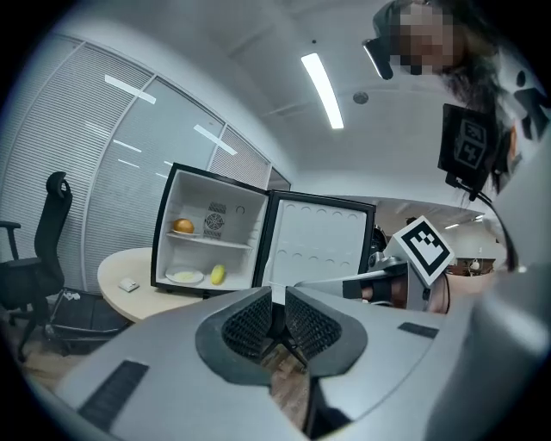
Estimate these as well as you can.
Operator: Identify the one closer to the camera: point <294, 167> or the orange at <182, 226>. Reply in plain English.
Robot: The orange at <182, 226>.
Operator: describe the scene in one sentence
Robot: A wrist-style camera view over a gripper shows an open mini fridge with a few food items on a round table in an office, with a person at the upper right.
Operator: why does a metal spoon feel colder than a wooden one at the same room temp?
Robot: Metal conducts heat away from your hand faster than wood does.
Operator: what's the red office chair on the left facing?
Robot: The office chair on the left is black, not red.
Operator: Point <157, 195> closer than point <202, 307>? Answer yes or no.
Robot: No.
Operator: What distance is point <160, 278> from the camera at? Reply in plain English.
Robot: The camera is 14.1 in from point <160, 278>.
Operator: From where this photo was taken, how far away is point <292, 278>? Reply in plain English.
Robot: That's 17.9 in.
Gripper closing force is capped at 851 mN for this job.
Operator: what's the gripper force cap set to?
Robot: The gripper closing force cap is 851 mN.
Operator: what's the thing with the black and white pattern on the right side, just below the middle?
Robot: a fiducial marker tag
